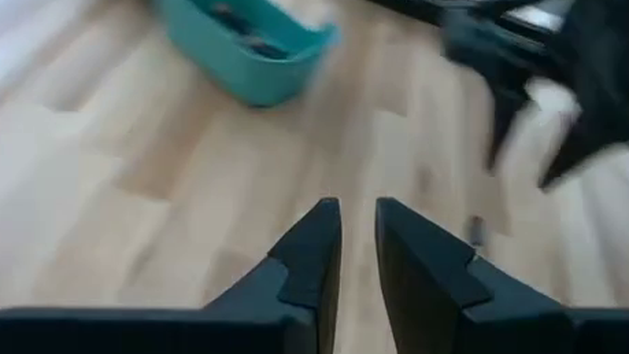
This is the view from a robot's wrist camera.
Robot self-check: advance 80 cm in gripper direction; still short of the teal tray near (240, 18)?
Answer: no
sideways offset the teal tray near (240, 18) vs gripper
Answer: left by 92 mm
